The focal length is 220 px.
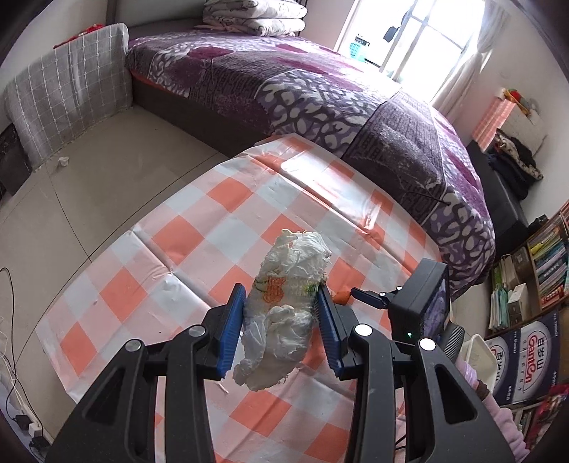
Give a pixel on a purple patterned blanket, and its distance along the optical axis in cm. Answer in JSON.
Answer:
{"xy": [320, 89], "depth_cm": 50.7}

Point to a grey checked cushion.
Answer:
(71, 103)

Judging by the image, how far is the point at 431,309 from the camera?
0.468 feet

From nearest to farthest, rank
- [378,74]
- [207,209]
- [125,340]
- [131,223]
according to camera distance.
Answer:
[125,340], [207,209], [131,223], [378,74]

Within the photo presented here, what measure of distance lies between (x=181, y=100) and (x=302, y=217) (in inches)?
27.55

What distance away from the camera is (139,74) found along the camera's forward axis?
63.6cm

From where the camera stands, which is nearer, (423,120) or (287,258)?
(287,258)

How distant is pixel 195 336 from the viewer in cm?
7.4

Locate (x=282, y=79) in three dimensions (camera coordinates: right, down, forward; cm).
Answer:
(0.5, -43.7, 49.9)

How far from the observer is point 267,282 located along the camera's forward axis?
0.364ft

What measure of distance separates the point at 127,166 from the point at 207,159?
317mm

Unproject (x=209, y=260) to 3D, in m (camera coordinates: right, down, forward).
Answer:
(-0.094, 0.033, 0.281)

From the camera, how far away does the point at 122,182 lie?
60.5cm

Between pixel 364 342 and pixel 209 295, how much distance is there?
225 millimetres

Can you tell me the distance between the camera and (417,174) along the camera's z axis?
437mm

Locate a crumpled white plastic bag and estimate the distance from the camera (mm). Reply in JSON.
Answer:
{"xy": [284, 313], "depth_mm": 101}

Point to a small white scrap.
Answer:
[64,162]

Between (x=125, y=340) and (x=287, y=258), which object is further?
(x=125, y=340)

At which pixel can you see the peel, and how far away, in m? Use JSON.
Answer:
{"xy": [343, 297], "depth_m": 0.305}

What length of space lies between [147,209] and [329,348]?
68.0 cm

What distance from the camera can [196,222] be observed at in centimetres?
30.3

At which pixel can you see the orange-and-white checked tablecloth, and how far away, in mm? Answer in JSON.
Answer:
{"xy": [199, 228], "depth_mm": 299}

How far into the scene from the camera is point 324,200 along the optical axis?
0.379 metres
